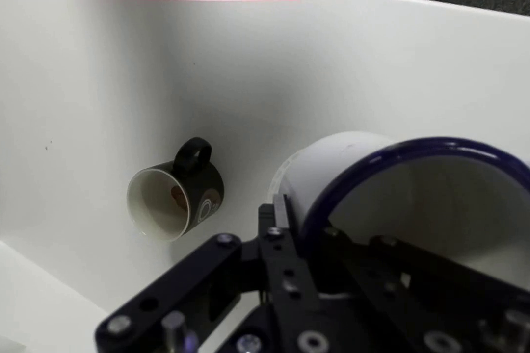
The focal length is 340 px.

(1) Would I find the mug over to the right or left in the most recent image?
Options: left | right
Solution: left
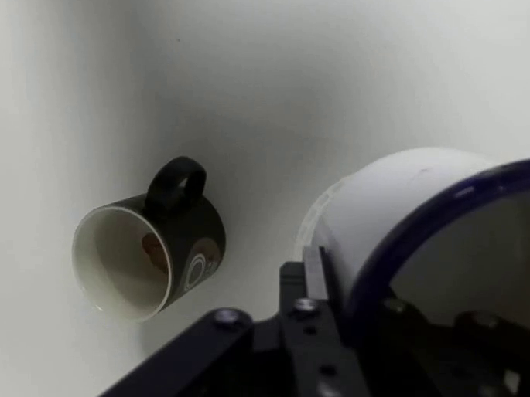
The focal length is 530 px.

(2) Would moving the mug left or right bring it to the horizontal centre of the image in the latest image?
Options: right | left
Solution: right
